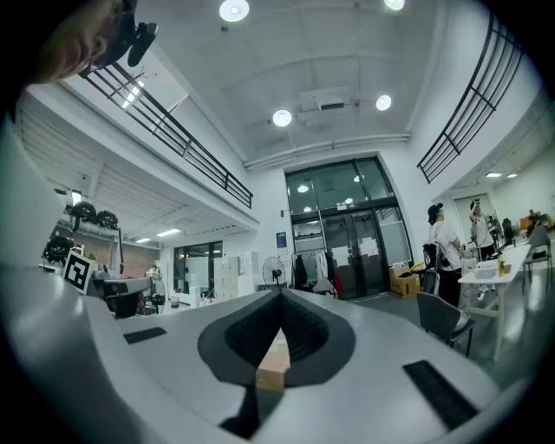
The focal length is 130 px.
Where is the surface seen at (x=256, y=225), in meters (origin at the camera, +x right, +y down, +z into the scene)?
(-0.788, 0.005, 4.113)

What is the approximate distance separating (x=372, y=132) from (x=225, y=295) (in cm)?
777.8

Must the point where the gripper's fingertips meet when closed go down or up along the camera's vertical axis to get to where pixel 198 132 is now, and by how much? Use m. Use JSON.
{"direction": "up", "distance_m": 2.335}

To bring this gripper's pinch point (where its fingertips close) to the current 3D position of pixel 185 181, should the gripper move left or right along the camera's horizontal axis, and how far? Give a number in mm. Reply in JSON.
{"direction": "left", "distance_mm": 1573}

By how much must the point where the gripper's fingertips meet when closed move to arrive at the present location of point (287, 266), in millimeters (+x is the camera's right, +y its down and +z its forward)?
(187, 1114, 3546)

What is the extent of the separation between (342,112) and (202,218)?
5.298 metres

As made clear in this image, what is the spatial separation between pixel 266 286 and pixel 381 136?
20.152 feet

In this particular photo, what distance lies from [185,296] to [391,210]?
8.550 meters

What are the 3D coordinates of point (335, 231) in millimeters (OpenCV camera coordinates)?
(1645, 189, 3839)

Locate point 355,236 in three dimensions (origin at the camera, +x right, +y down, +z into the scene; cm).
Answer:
(221.3, 31.5, 363.3)

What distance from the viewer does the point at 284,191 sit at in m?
4.328

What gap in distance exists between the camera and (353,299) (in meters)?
3.144

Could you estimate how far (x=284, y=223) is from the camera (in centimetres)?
402.8

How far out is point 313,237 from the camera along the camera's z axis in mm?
3977

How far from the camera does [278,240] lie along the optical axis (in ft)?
12.907

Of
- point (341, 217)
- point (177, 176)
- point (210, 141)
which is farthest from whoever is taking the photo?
point (341, 217)

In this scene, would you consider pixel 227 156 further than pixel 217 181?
Yes

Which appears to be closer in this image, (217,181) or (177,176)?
(177,176)

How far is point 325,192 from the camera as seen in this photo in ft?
14.031

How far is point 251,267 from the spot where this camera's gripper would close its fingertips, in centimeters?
376.9

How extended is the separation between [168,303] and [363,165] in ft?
32.091

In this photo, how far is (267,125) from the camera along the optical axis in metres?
3.964

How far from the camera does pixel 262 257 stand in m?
3.933

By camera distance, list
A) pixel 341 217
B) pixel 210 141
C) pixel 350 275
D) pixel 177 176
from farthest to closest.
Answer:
pixel 341 217
pixel 350 275
pixel 210 141
pixel 177 176

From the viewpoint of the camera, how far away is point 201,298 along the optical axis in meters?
4.132

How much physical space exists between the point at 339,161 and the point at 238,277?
520.0cm
